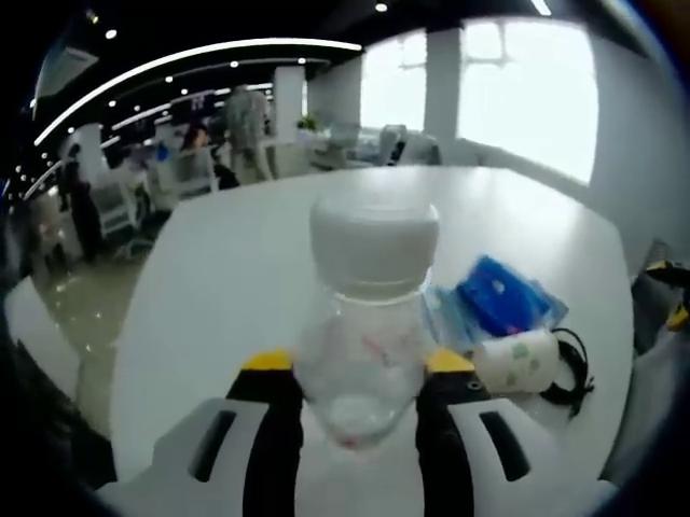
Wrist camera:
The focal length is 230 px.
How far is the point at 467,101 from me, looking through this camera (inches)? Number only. 82.6
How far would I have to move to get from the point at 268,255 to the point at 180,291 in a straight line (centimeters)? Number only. 17.8
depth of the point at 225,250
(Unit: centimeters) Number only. 41.0
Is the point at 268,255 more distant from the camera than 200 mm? Yes.
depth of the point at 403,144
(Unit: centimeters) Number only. 216.6
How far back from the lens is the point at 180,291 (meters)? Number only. 0.299
